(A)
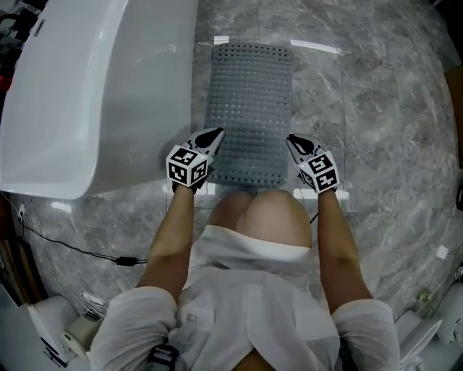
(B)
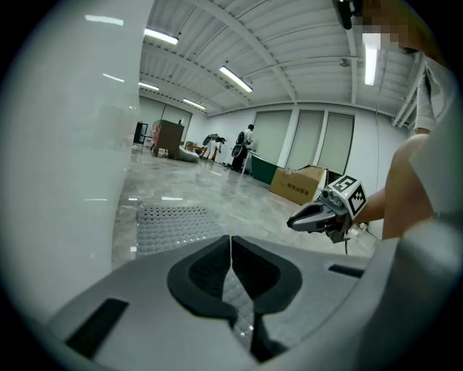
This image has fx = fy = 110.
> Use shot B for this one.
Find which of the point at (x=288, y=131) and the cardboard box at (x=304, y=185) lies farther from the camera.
the point at (x=288, y=131)
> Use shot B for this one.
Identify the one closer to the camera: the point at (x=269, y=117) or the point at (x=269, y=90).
the point at (x=269, y=90)
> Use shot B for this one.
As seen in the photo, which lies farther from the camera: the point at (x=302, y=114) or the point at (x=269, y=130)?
the point at (x=269, y=130)
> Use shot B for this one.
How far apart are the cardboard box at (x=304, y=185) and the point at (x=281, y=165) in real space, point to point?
1.98 m
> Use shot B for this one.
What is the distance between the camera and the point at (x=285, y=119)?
3.29 m
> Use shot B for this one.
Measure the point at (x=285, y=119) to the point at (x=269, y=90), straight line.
1.12 m
